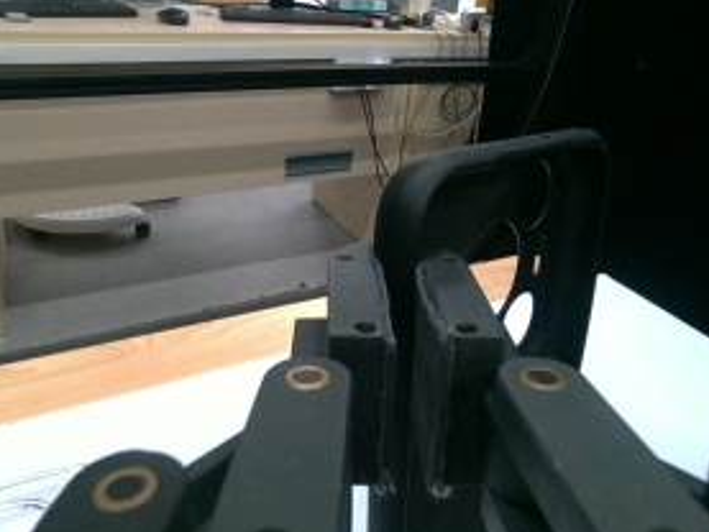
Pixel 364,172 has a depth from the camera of 1.72 m.
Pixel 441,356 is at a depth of 0.08 m.
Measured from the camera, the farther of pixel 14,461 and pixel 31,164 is pixel 31,164.
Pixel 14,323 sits 1.46 m from the camera.
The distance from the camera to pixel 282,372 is 0.07 m.
